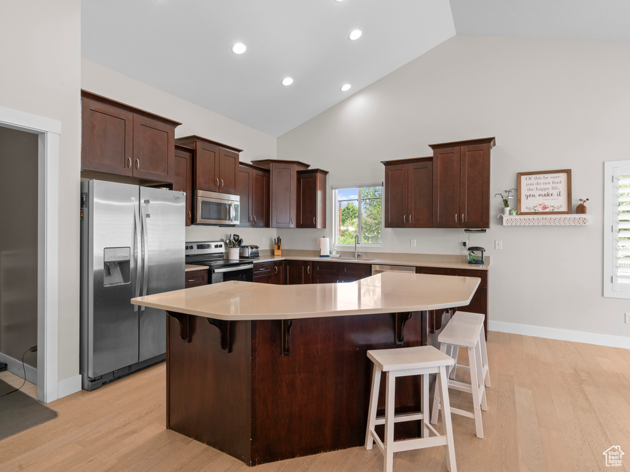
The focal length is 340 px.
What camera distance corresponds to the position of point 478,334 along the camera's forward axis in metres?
2.31

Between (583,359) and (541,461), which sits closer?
(541,461)

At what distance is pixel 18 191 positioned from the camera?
288 cm

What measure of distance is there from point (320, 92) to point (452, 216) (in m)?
2.67

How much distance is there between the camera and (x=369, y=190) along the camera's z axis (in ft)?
17.9

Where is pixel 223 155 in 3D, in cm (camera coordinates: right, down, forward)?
(-121, -107, 454)

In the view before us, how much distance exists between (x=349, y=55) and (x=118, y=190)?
330 cm

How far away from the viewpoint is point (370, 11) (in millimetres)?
3822

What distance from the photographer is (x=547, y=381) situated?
2.96 metres

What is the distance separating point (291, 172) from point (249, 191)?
815 millimetres

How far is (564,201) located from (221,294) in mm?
4145

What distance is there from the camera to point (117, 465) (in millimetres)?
1862

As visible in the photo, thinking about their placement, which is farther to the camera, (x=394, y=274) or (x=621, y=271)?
(x=621, y=271)

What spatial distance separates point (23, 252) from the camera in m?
2.93

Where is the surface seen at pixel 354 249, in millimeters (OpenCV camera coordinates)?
(633, 224, 5582)

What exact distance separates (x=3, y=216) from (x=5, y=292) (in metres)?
0.71

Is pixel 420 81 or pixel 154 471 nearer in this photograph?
pixel 154 471

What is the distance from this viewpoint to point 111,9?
301cm

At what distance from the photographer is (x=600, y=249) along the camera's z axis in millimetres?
3982

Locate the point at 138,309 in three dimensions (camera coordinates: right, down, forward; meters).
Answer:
(-1.57, 0.65, 3.06)

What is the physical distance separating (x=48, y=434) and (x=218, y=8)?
12.1 feet

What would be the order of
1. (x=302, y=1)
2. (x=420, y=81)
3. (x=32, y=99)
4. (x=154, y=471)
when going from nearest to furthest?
(x=154, y=471) < (x=32, y=99) < (x=302, y=1) < (x=420, y=81)

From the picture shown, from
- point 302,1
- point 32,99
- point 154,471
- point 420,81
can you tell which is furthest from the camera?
point 420,81
